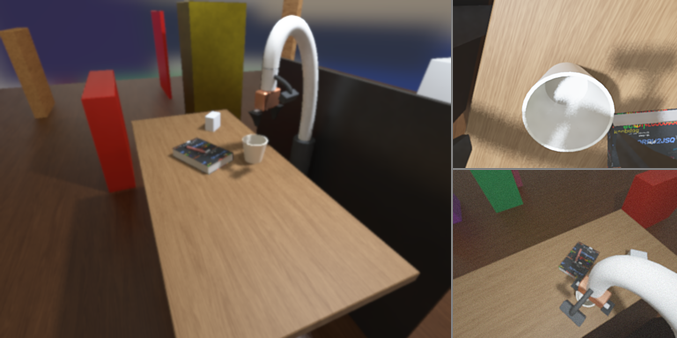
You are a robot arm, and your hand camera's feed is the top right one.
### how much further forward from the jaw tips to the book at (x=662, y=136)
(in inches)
5 in from the fingertips.

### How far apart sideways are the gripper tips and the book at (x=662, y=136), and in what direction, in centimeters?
About 15 cm right, I think.

